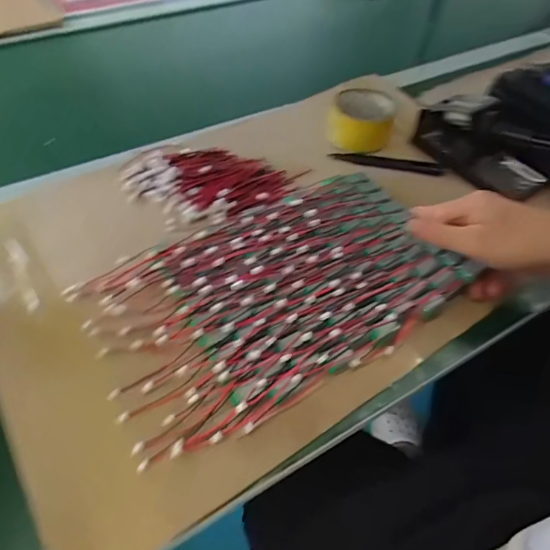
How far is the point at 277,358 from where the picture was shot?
360 mm

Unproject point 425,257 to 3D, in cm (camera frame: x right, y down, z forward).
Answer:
(15.0, -1.8, 43.0)

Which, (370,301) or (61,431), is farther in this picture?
(370,301)

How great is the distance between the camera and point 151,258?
0.421 meters

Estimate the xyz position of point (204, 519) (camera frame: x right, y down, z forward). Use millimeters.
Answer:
(-50, 172, 303)

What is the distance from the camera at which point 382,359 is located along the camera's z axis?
0.378 metres

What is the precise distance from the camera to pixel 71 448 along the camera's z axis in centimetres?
32.8

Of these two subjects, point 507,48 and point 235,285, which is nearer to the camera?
point 235,285

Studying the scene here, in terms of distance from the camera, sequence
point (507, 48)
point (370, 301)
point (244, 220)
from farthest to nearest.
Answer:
point (507, 48)
point (244, 220)
point (370, 301)

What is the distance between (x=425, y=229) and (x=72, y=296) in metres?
0.352

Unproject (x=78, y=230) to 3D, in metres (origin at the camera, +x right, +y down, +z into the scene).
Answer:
(-0.214, -0.048, 0.467)

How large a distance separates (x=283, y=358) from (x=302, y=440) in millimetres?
68

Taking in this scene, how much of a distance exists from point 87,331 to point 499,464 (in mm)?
444

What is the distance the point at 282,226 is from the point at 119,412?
0.238m

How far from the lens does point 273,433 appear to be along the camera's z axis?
34.2 centimetres

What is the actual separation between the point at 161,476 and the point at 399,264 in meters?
0.286

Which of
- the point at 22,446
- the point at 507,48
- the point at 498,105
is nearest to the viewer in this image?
the point at 22,446

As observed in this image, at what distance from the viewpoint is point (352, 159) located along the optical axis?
0.558m

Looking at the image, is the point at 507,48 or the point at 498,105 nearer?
the point at 498,105

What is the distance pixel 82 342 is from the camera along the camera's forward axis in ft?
1.240

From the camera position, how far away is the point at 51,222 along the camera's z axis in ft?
1.523

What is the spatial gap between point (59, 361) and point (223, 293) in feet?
0.498

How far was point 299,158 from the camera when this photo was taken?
59.1 cm
